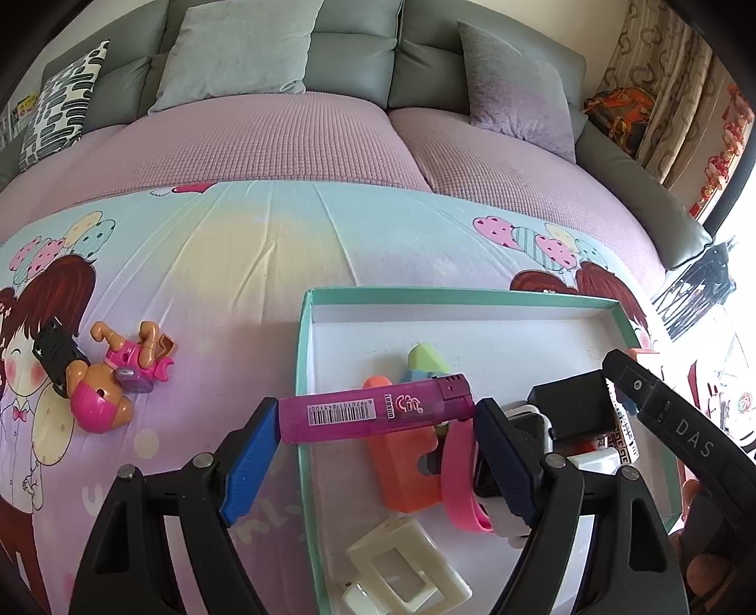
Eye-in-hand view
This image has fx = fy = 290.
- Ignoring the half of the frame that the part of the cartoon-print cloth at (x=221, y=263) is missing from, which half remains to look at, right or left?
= left
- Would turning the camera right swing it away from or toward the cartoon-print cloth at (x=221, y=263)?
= away from
